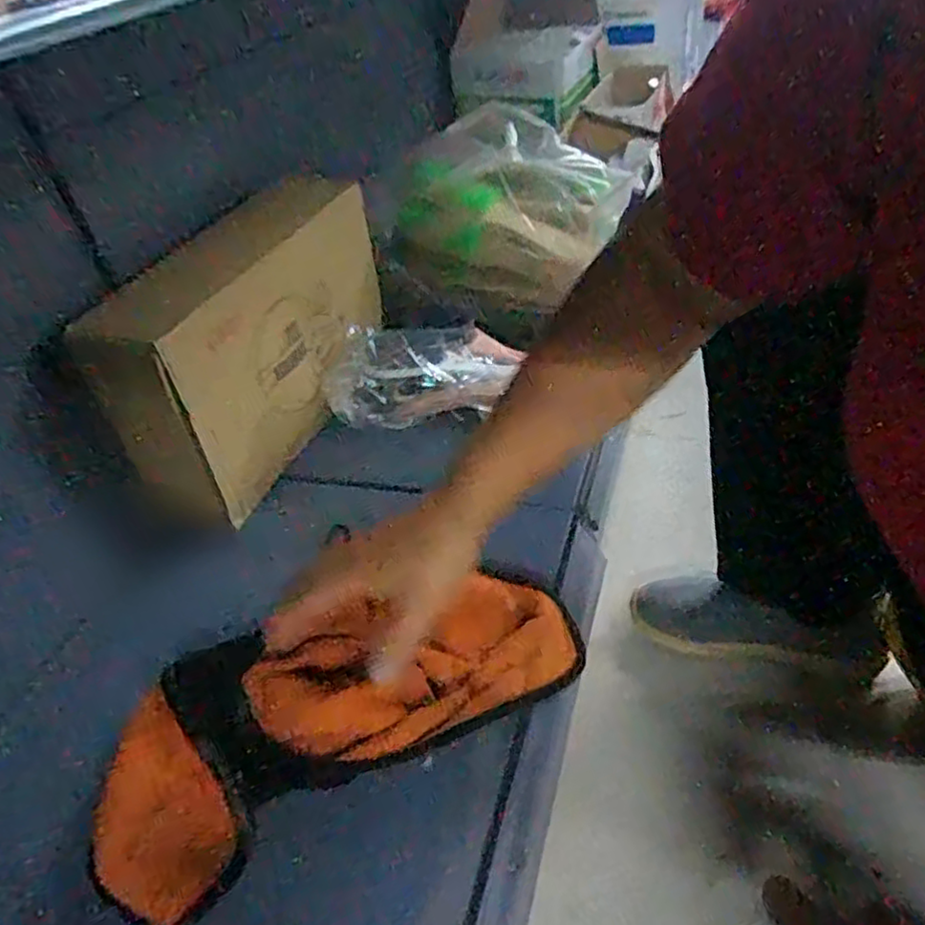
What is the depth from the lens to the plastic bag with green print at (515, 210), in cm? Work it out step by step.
Edge pixels: (530, 111), (398, 321)
Real span across the line of sight: about 26.0 cm
Span in the image = sqrt((530 - 398)^2 + (321 - 111)^2) = 248 px
Focal length: about 680 px
Distance = focal length * real span / span in the image = 680 * 26.0 / 248 = 71.3 cm
